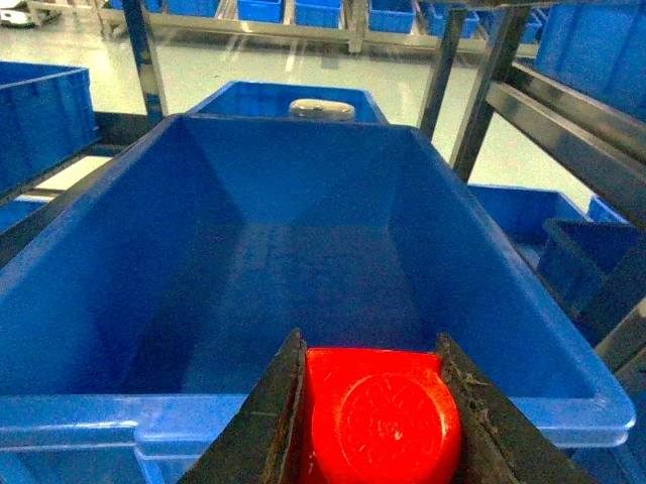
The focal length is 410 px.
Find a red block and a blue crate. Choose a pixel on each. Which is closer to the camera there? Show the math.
Red block: pixel (383, 415), depth ≈ 7.2 cm
Blue crate: pixel (222, 408), depth ≈ 17.8 cm
Comparison: 7.2 < 17.8
Closer: red block
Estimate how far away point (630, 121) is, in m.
0.550
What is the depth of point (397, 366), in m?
0.081
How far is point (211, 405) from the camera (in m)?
0.178
